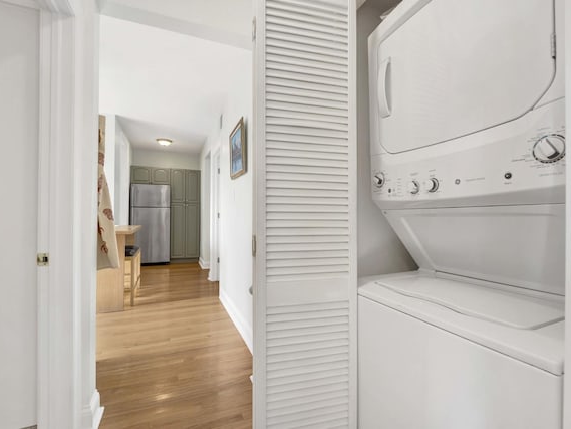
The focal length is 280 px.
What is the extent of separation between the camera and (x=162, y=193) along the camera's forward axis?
5.94 m

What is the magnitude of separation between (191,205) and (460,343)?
6319mm

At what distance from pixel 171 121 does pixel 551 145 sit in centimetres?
447

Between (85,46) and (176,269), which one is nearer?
(85,46)

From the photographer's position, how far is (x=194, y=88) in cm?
314

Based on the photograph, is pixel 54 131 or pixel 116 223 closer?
pixel 54 131

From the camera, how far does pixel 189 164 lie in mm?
6476

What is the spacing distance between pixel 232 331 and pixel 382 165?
7.24 feet

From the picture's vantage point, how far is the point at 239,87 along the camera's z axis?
268 cm

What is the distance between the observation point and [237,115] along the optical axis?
2727 millimetres

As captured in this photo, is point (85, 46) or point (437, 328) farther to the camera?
point (85, 46)

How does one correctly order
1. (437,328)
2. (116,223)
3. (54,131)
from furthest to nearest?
1. (116,223)
2. (54,131)
3. (437,328)

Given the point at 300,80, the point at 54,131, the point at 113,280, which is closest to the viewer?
the point at 300,80

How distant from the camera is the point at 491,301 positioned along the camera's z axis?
755 mm

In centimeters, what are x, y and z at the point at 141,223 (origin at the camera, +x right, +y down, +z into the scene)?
(-292, 18, 585)

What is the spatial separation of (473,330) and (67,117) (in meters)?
1.60

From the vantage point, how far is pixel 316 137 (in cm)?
102

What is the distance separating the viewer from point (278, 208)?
0.98 m

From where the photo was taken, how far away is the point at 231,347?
2.32m

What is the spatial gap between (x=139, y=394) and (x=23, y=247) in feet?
3.65

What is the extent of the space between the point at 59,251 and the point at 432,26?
5.23ft

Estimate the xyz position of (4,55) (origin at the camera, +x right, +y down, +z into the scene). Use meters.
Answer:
(-1.12, -0.64, 1.16)

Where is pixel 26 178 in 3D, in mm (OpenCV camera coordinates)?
(-1065, -149, 1191)
